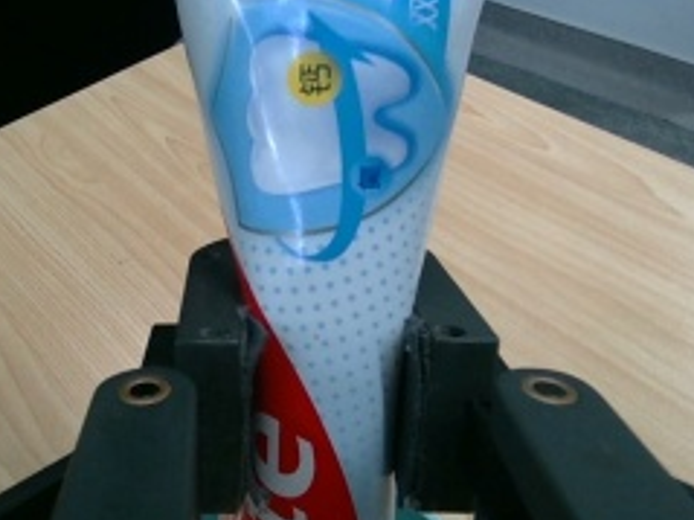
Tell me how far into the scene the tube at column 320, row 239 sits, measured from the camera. About 74 millimetres
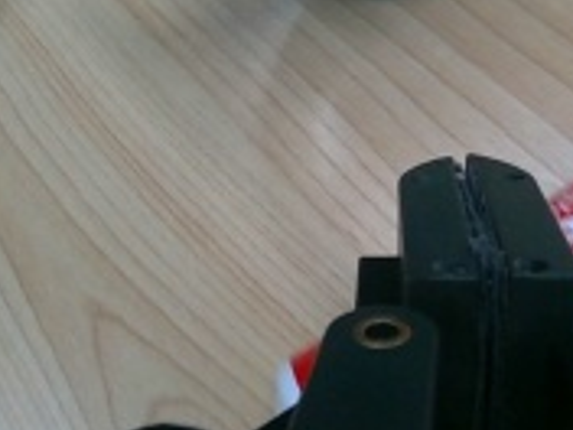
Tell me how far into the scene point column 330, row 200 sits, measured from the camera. About 174 millimetres
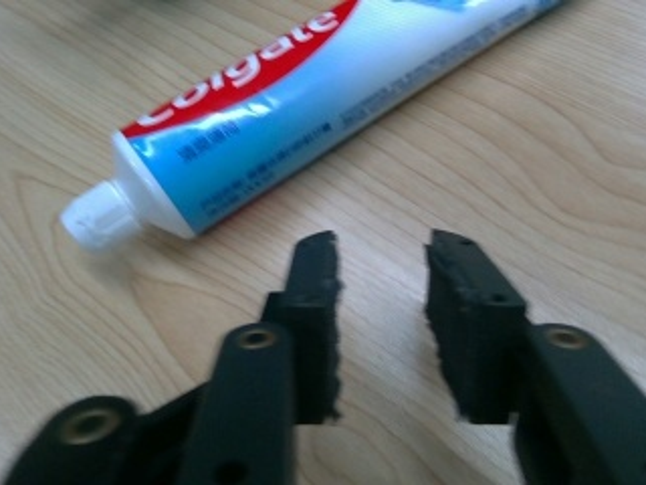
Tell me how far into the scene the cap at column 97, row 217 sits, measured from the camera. About 128 millimetres
